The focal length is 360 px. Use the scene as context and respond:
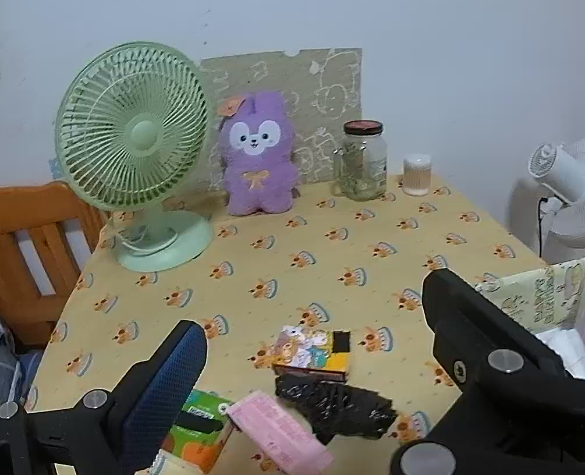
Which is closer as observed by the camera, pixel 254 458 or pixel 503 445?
pixel 503 445

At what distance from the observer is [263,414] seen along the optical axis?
0.28m

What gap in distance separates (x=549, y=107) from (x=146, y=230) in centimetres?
98.8

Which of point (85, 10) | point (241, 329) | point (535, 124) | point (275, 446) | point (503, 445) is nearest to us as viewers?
point (503, 445)

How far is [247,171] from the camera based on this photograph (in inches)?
24.30

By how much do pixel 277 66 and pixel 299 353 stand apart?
1.743ft

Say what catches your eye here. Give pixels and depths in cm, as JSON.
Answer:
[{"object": "colourful small pack", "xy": [313, 349], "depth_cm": 33.3}, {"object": "green-orange carton", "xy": [199, 431], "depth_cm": 26.6}, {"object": "pink packet", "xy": [281, 436], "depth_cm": 26.4}]

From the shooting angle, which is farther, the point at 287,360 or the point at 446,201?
the point at 446,201

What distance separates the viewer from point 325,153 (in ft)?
2.40

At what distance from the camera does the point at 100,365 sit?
1.181 ft

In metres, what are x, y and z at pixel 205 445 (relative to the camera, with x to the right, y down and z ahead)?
(-0.077, 0.168, 0.253)

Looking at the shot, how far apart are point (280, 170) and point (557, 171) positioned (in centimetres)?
59.8

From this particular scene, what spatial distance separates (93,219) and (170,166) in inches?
14.27

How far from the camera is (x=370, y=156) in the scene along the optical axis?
2.052ft

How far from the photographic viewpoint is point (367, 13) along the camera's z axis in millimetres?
594

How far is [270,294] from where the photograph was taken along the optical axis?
1.497 ft

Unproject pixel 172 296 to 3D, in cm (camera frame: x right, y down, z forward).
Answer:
(-16.5, 8.0, 46.8)

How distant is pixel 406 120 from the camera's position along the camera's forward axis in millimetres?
714
